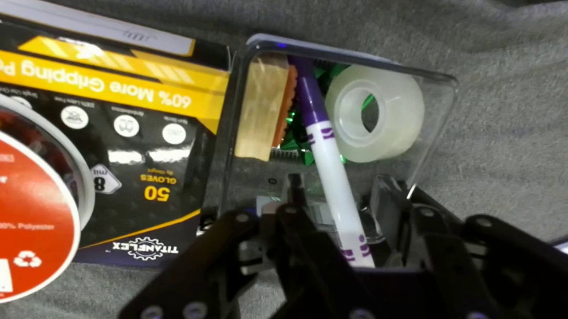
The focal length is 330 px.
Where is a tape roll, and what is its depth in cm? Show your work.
Location: (377, 112)
Opposite edges: (330, 120), (424, 99)
Size in pixels = √((424 - 330)² + (120 - 99)²) = 96 px
True size ≈ 5.0 cm
Depth = focal length × true size / size in pixels = 330 × 5.0 / 96 = 17.2 cm
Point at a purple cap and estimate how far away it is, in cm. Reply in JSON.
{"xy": [310, 97], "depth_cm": 18.3}
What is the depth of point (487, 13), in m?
0.21
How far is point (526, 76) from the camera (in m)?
0.24
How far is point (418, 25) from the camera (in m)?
0.20
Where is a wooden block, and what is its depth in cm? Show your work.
Location: (261, 106)
Opposite edges: (252, 157), (271, 54)
Size in pixels = √((271 - 252)² + (157 - 54)²) = 105 px
True size ≈ 5.4 cm
Depth = focal length × true size / size in pixels = 330 × 5.4 / 105 = 17.0 cm
